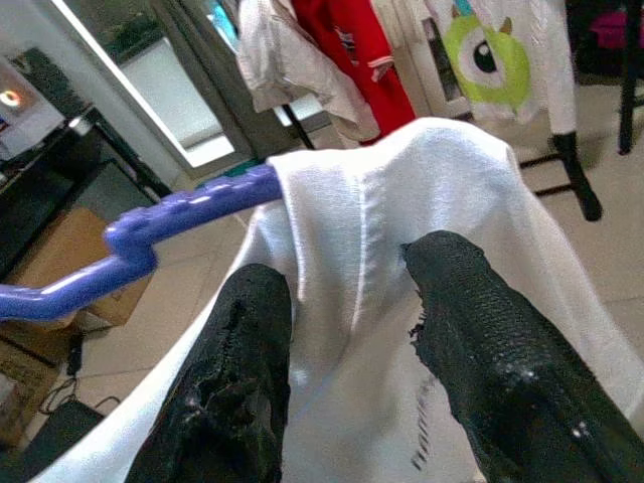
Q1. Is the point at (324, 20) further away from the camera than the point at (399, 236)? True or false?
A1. true

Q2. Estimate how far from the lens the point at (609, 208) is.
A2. ~96.4 centimetres

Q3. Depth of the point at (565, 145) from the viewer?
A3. ~102.2 centimetres

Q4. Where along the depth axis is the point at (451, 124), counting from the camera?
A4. ~10.7 centimetres

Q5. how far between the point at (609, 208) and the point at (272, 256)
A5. ~111.0 centimetres

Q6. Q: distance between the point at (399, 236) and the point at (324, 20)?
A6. ~91.2 centimetres

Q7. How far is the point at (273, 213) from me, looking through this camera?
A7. ~9.9 centimetres

